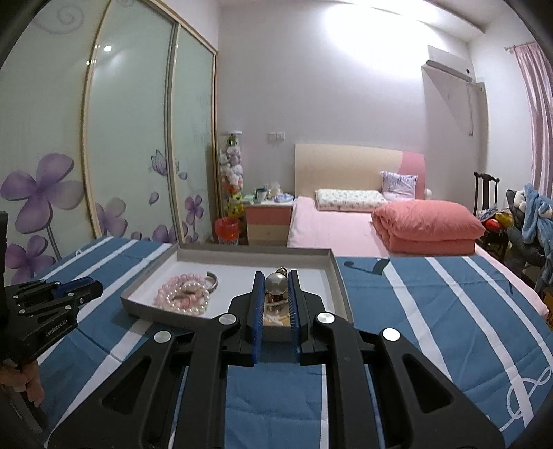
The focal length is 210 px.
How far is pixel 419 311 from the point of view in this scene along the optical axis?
25.3 centimetres

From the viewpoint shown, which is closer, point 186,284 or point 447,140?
point 186,284

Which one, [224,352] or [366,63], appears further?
[366,63]

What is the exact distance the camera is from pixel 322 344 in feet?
0.218

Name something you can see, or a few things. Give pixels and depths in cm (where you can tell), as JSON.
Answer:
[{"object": "bracelets", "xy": [183, 293]}, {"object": "matching pearl earring", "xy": [275, 283], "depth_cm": 12.7}, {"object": "tray", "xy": [340, 279], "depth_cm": 30.9}]

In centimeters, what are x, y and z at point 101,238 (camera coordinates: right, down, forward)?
(-58.1, 4.8, 53.1)

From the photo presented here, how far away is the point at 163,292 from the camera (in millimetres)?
299

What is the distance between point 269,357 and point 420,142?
8.450 ft

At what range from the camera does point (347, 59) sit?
67.86 inches

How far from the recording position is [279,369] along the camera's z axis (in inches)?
7.58

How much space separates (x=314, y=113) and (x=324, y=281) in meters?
2.084

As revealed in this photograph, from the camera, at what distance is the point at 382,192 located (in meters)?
1.980

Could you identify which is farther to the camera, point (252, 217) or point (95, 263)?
point (252, 217)

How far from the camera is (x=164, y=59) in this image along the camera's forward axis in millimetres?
1100

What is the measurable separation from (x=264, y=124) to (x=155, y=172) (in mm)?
1278

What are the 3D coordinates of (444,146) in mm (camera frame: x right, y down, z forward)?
(1997, -923, 1827)

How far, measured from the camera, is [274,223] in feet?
6.720

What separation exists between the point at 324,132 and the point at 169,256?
2063mm
